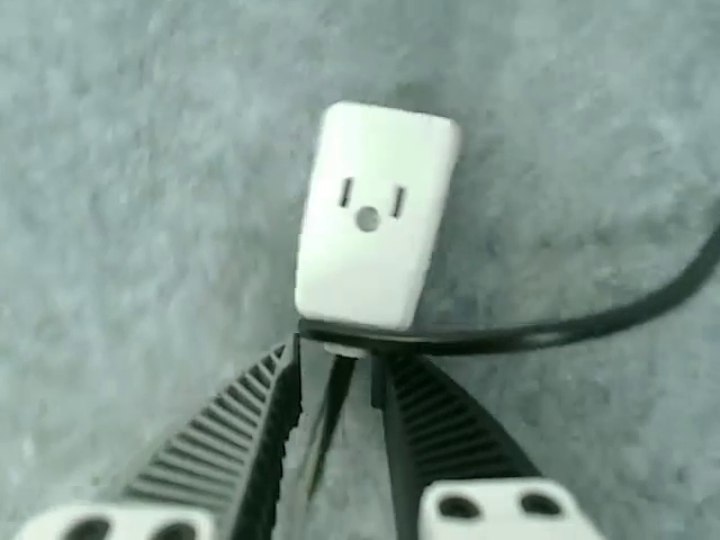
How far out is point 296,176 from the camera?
137 mm

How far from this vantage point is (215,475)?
0.082m

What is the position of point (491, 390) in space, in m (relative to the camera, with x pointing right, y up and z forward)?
(0.032, -0.029, 0.124)

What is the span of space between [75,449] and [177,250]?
62mm

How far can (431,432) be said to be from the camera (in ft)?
0.300

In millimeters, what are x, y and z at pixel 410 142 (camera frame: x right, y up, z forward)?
(10, 26, 101)

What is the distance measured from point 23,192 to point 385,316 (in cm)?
12.0

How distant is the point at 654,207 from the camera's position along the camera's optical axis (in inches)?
4.78

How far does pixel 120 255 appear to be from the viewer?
0.144m

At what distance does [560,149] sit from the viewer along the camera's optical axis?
12.6 centimetres

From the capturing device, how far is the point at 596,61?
0.414 ft

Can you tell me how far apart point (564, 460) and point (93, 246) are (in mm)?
137

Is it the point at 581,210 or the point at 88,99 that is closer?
the point at 581,210

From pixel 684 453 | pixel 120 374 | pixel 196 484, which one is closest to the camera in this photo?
pixel 196 484

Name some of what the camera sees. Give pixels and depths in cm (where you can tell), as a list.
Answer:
- black cord [530, 331]
- white outlet socket [376, 219]: 10.2 cm

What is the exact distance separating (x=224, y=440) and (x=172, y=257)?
0.068 metres

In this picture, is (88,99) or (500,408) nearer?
(500,408)

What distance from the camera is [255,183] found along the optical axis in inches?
5.47
